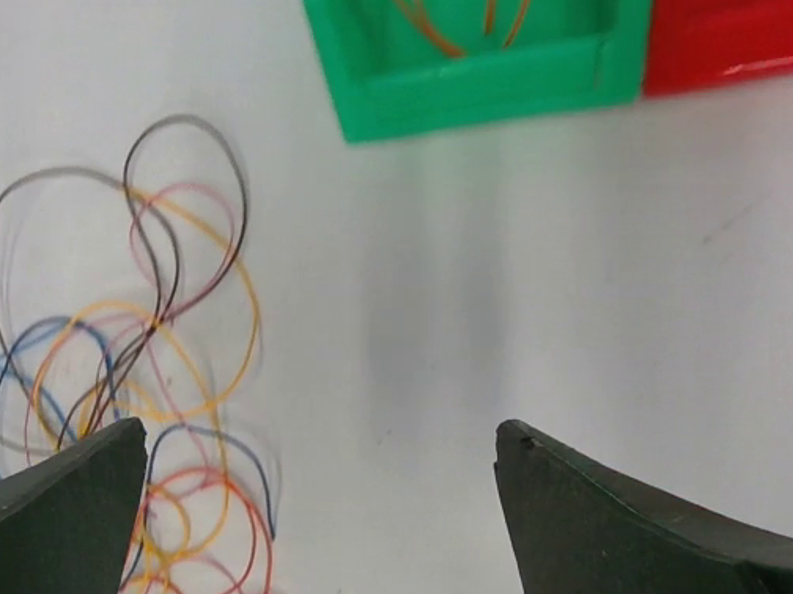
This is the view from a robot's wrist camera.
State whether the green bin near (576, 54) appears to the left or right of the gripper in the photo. right
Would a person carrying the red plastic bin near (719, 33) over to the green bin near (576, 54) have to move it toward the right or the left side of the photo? left
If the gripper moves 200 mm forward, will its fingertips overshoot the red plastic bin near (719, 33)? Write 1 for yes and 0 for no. 1
